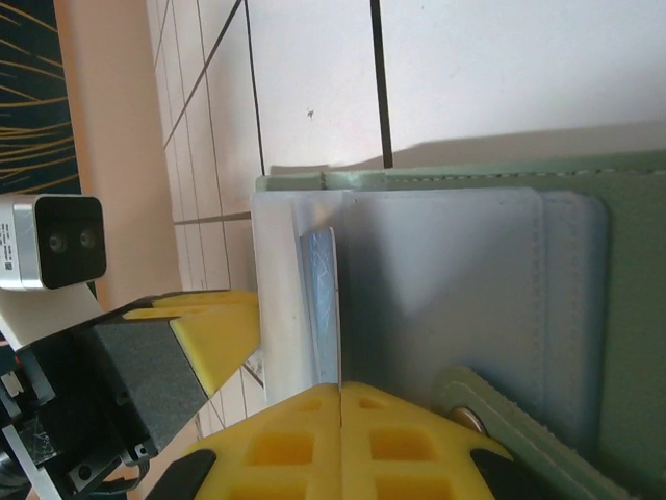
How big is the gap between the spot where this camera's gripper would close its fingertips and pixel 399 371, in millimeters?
18

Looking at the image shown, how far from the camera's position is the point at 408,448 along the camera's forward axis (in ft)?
0.233

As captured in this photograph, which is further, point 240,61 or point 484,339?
point 240,61

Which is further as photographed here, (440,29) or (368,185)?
(368,185)

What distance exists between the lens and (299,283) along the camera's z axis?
13.8 centimetres

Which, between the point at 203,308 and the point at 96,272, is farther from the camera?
the point at 96,272

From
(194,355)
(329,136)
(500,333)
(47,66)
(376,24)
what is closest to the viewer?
(500,333)

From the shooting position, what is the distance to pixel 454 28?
0.257 feet

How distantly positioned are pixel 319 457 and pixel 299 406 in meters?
0.018

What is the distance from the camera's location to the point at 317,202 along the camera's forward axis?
127 mm

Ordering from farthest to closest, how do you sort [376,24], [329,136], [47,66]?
[47,66] → [329,136] → [376,24]

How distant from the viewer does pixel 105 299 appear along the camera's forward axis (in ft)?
1.868

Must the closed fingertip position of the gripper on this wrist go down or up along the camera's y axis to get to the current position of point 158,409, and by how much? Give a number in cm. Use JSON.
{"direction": "down", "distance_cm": 2.9}

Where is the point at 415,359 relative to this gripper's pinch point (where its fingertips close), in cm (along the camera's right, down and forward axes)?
(1.7, -1.0, 0.3)

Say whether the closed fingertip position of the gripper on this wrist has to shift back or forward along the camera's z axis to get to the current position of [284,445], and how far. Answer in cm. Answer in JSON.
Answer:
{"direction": "back", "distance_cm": 2.2}

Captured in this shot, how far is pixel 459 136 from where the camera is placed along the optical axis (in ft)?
0.266

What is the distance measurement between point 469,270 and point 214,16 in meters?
0.227

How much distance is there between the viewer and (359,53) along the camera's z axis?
10.8cm

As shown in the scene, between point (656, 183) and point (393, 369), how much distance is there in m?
0.070

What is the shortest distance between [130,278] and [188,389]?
47.5cm

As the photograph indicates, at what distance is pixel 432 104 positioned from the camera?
0.283 ft

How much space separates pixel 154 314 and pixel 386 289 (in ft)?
0.394

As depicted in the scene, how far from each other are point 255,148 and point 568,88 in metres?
0.157

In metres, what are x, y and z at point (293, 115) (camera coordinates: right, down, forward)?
(-0.014, -0.051, 0.151)

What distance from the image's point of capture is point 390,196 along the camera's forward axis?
9.8 cm

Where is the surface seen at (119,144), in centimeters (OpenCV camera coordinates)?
(-29.6, -15.3, 56.7)

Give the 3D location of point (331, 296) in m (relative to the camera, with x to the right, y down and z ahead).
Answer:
(0.000, 0.012, 0.113)
